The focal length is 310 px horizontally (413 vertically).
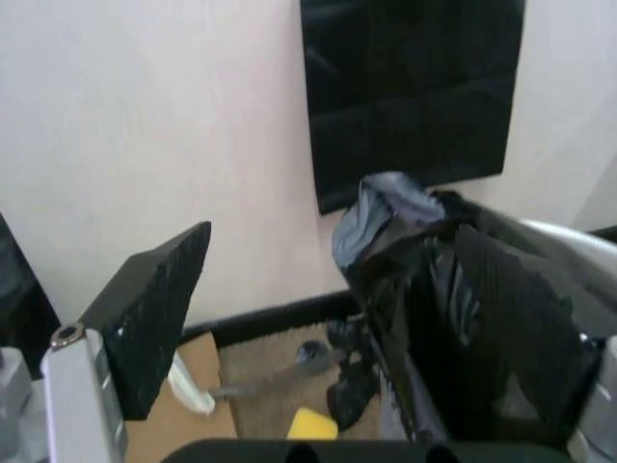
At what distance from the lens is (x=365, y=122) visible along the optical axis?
437 millimetres

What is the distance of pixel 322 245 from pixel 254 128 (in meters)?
0.195

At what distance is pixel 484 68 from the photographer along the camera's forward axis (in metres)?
0.438

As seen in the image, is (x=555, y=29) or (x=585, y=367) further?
(x=555, y=29)

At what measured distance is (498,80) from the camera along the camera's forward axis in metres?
0.448

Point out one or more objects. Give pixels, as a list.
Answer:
- bag (423, 319)

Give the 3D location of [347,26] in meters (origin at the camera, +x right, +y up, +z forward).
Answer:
(0.050, 0.192, 0.384)

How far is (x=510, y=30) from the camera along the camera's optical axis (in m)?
0.426

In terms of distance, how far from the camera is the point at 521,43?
43.7 cm

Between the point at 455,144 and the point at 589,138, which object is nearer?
the point at 455,144

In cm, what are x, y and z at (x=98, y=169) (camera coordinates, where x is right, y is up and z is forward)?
(-29.5, 6.8, 43.7)

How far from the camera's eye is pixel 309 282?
58.1 centimetres

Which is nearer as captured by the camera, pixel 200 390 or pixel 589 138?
pixel 200 390

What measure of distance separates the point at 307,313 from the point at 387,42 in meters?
0.378

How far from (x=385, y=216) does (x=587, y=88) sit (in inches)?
17.24

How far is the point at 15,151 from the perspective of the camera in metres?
0.411

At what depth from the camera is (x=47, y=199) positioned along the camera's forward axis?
1.450 ft
